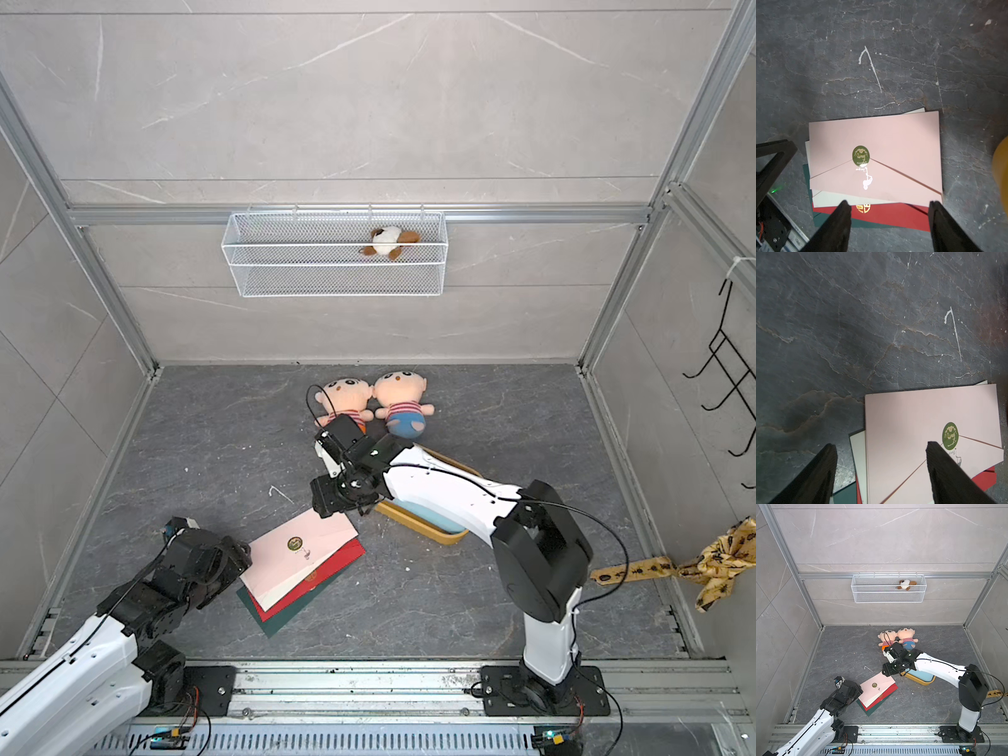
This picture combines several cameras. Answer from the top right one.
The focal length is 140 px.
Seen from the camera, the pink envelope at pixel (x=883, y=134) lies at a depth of 200 millimetres.
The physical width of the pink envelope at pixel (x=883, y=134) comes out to 113 millimetres.
